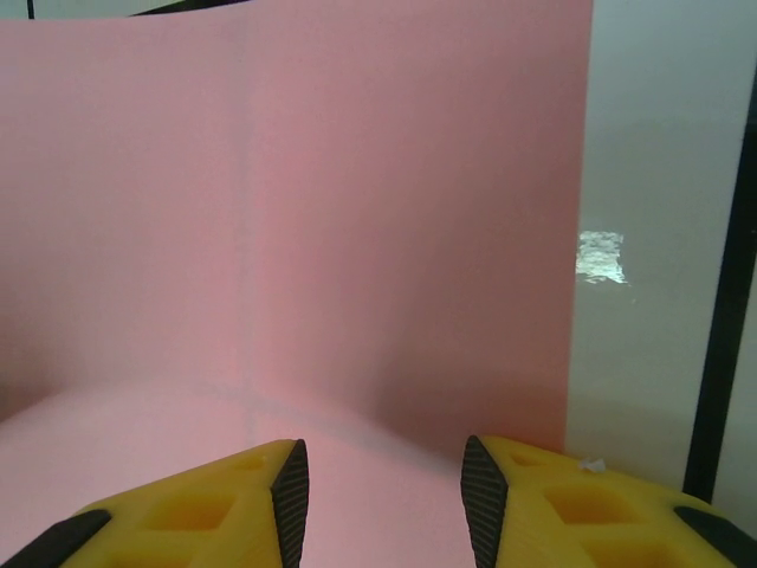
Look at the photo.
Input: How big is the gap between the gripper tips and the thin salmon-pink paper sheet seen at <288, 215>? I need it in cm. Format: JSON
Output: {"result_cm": 5.9}
